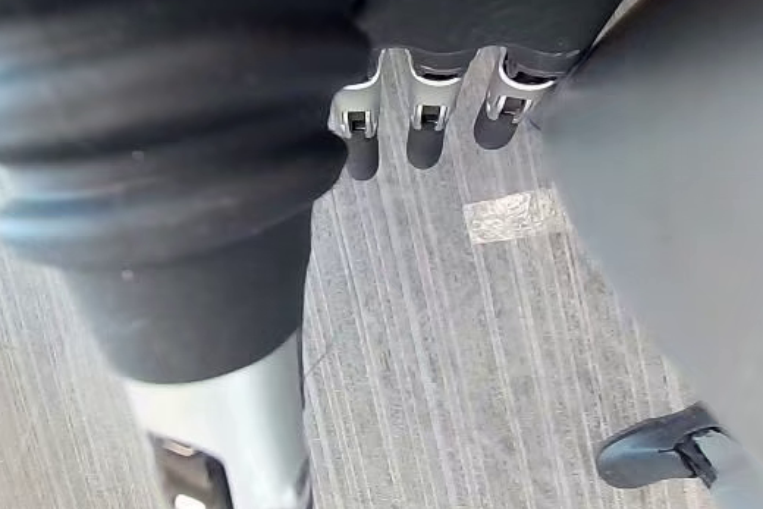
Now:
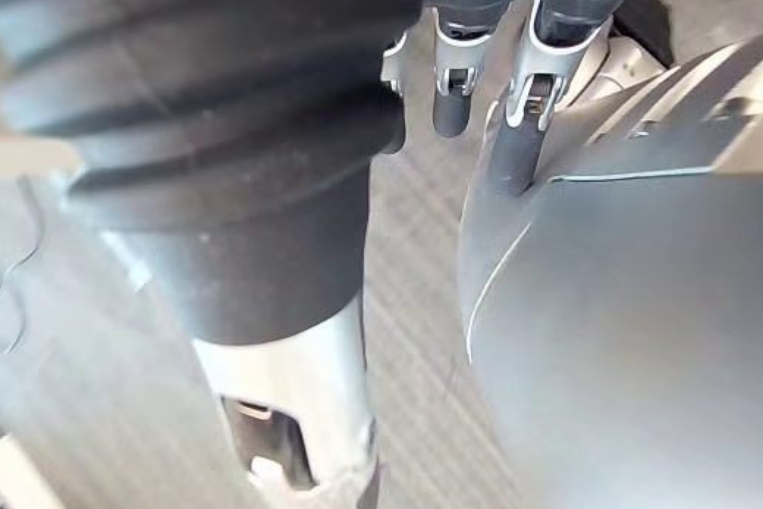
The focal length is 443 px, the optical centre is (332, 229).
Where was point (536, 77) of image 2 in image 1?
moved
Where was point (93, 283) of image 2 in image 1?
hidden
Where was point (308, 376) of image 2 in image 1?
moved
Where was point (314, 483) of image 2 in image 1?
moved
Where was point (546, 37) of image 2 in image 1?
moved
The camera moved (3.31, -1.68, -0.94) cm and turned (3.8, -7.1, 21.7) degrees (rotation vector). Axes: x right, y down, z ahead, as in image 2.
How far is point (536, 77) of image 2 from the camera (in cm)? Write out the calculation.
In image 1: it moved, so can't triangulate
Depth by eye ≈ 15.0 cm
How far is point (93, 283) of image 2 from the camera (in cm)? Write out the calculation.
In image 1: hidden, so can't triangulate
Depth by eye ≈ 89.1 cm
